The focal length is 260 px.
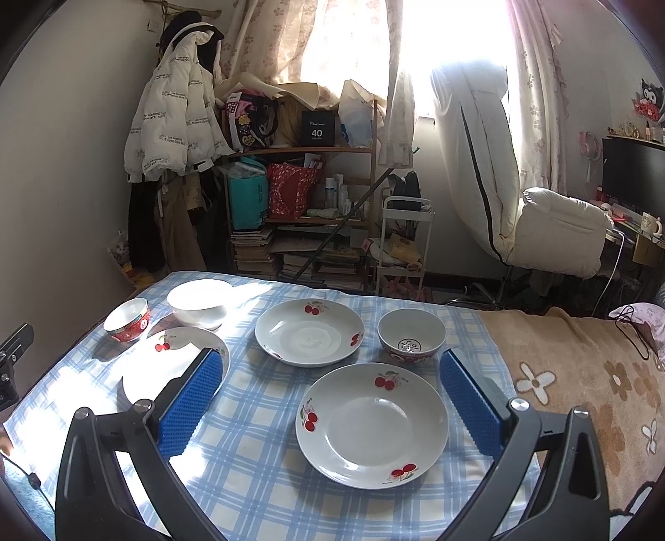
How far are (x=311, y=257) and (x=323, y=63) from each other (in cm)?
100.2

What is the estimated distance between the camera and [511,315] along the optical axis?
1.667ft

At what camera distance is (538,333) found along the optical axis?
42.8 centimetres

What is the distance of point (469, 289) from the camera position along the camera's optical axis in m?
1.361

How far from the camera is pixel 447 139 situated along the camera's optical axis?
796 mm

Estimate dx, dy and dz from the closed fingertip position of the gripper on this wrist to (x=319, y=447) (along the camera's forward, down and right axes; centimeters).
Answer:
(12.6, 16.6, -1.6)

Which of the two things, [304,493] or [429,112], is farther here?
[429,112]

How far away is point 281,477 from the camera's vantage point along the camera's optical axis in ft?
0.728

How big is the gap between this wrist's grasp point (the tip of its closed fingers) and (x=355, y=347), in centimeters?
28.2

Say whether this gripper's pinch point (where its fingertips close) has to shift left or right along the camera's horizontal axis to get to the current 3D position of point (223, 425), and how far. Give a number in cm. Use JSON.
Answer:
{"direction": "left", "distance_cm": 14.3}

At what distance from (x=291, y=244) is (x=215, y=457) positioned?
3.486 ft

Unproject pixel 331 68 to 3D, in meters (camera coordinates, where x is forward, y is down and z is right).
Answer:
(0.978, -1.040, 0.001)

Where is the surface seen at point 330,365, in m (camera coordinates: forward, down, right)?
(0.382, 0.138, -0.002)

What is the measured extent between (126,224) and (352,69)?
1.414 meters

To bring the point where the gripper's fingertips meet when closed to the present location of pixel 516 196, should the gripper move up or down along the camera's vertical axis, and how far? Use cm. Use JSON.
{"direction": "up", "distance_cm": 27.4}

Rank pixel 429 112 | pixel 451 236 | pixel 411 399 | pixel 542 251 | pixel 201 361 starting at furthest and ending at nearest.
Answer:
pixel 451 236
pixel 429 112
pixel 542 251
pixel 411 399
pixel 201 361

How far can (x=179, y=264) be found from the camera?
113.5 cm

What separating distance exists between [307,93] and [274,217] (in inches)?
26.02

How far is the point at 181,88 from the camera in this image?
2.302 ft

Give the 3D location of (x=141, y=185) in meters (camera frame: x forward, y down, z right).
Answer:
(0.880, -0.412, -0.867)

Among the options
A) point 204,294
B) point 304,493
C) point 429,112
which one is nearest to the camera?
point 304,493

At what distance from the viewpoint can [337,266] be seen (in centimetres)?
125.1

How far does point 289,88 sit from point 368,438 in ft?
4.584

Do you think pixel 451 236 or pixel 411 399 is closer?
pixel 411 399

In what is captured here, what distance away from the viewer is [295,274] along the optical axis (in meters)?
1.248

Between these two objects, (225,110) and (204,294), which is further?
(225,110)

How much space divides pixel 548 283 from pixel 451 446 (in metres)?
1.259
